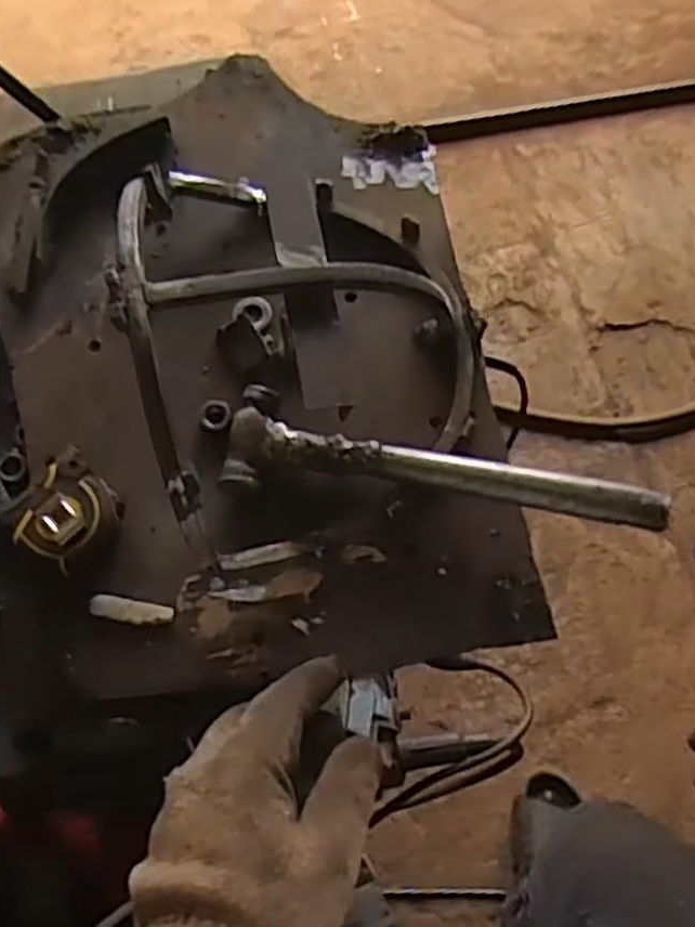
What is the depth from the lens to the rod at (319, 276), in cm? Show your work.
Opposite edges: (130, 343), (474, 345)
True span across the line of sight ~ 18.9 cm
Span in pixels = sqrt((474 - 130)**2 + (345 - 343)**2) = 344 px
Focal length ~ 840 px
Depth = focal length * true span / span in pixels = 840 * 18.9 / 344 = 46.2 cm
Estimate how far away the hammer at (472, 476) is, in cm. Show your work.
Opposite edges: (228, 442), (668, 516)
True span across the line of sight ~ 24.7 cm
Span in pixels = sqrt((668 - 228)**2 + (516 - 442)**2) = 446 px
Depth = focal length * true span / span in pixels = 840 * 24.7 / 446 = 46.5 cm
